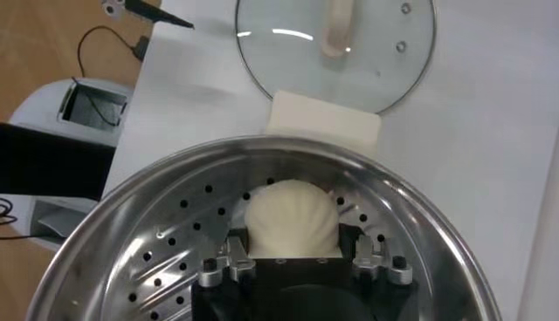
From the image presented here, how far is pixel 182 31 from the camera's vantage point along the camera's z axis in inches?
16.18

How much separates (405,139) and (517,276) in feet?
0.778

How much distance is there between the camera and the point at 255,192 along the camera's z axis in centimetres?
24.7

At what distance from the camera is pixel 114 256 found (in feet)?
0.753

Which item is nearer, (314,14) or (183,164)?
(183,164)

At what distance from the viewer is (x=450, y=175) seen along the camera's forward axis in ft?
1.285

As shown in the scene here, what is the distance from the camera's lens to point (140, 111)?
40.3 centimetres

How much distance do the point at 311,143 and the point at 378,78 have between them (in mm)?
267

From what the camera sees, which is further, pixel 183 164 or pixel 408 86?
pixel 408 86

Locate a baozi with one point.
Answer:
(291, 218)

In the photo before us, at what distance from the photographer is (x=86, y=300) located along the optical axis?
216 mm

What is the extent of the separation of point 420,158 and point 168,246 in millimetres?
333

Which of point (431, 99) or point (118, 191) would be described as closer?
point (118, 191)

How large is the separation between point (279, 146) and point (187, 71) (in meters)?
0.289

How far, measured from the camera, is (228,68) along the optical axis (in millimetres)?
404

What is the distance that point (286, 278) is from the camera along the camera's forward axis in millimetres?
147

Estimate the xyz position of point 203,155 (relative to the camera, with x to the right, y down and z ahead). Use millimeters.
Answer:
(-54, -7, 198)

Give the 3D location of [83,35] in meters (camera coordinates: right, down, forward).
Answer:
(-0.806, -0.530, 1.155)
